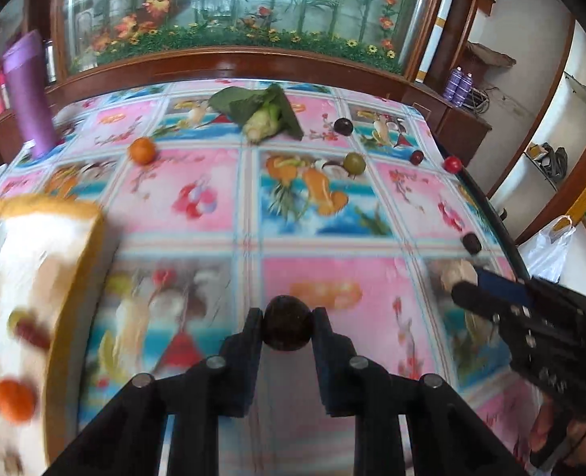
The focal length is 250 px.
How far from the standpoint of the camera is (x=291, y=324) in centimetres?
11.0

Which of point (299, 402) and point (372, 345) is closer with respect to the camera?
point (299, 402)

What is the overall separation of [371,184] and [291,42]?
40.33 inches

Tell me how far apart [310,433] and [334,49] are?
130.1cm

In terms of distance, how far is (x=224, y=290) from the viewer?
15.9 cm

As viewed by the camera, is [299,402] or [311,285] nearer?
[299,402]

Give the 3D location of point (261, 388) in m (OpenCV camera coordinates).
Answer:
(-0.018, 0.087, 0.125)

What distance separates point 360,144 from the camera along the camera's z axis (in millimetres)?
325

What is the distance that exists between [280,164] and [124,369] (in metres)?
0.237

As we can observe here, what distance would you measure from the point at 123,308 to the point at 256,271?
100 mm

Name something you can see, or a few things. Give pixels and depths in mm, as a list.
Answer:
- dark round fruit (286, 337): 109 mm
- yellow-rimmed white tray (76, 252): 112 mm

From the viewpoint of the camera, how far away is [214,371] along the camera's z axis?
2.76 inches

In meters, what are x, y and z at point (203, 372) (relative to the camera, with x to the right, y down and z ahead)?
(-0.029, 0.044, 0.069)

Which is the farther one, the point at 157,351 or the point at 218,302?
the point at 218,302

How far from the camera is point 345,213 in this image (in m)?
0.227

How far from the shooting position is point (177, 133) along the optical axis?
275mm

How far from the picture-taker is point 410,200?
26.4 centimetres

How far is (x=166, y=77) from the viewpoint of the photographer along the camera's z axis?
85.2 cm
